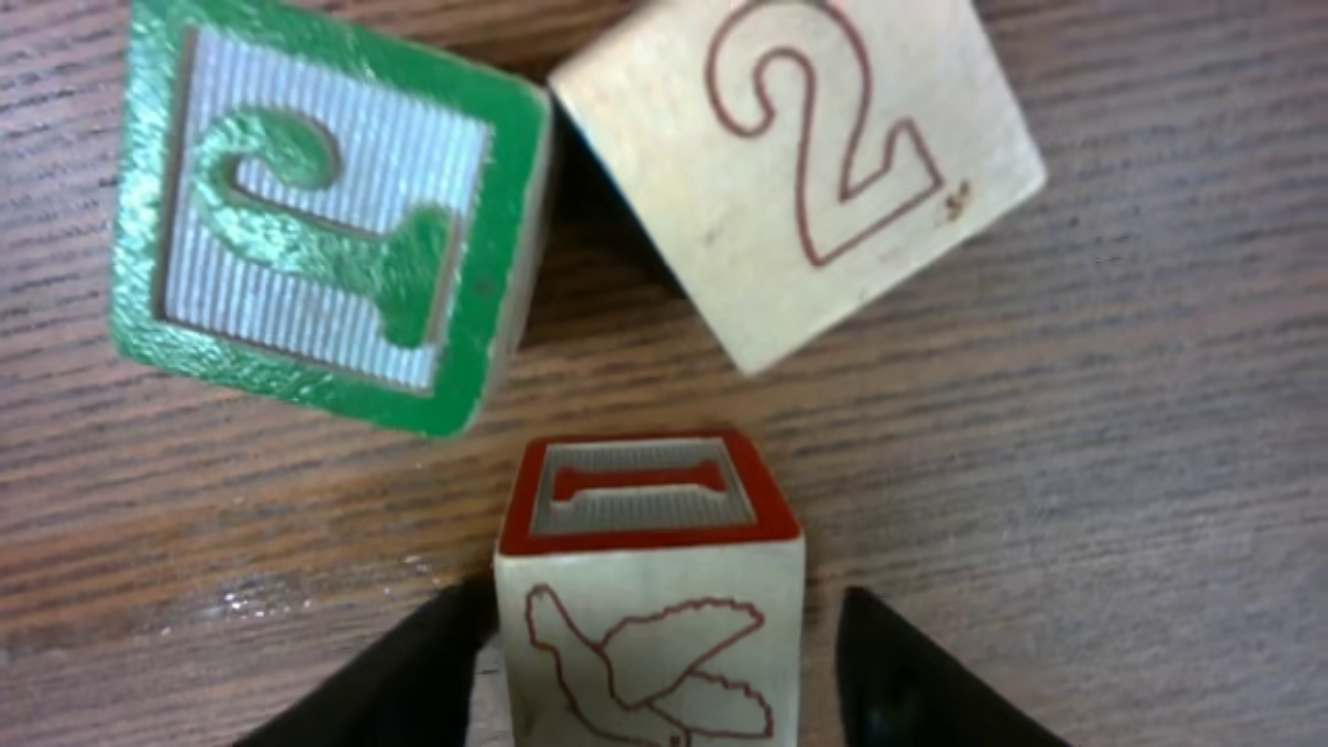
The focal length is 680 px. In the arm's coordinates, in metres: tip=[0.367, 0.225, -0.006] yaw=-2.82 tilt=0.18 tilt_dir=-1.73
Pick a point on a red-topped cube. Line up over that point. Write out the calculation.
Red-topped cube: pixel (648, 499)
Spot straight below the gripper: (656, 618)
Gap right in the image ≈ -0.002 m
Gap up in the image ≈ 0.025 m
Image right, in the arm's axes = (cos(yaw), sin(yaw)) = (cos(-2.82), sin(-2.82)) = (-0.949, -0.316)
Image up, in the arm's axes = (-sin(yaw), cos(yaw)) = (0.316, -0.949)
Move = gap right * image right + gap up * image up = -0.002 * (-0.949, -0.316) + 0.025 * (0.316, -0.949) = (0.010, -0.023) m
Target = tip + move = (0.367, 0.225) + (0.010, -0.023) = (0.377, 0.202) m
Distance to move = sqrt(0.010^2 + (-0.023)^2) = 0.025 m
Lined up before the move (within 0.02 m)? 0.025 >= 0.02, so no
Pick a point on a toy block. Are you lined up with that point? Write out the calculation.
Toy block: pixel (685, 621)
Spot straight below the gripper: (656, 618)
Gap right in the image ≈ 0.001 m
Gap up in the image ≈ 0.015 m
Image right, in the arm's axes = (cos(yaw), sin(yaw)) = (cos(-2.82), sin(-2.82)) = (-0.949, -0.316)
Image up, in the arm's axes = (-sin(yaw), cos(yaw)) = (0.316, -0.949)
Move = gap right * image right + gap up * image up = 0.001 * (-0.949, -0.316) + 0.015 * (0.316, -0.949) = (0.004, -0.015) m
Target = tip + move = (0.367, 0.225) + (0.004, -0.015) = (0.371, 0.210) m
Distance to move = sqrt(0.004^2 + (-0.015)^2) = 0.016 m
Lined up (within 0.02 m)? 0.016 < 0.02, so yes
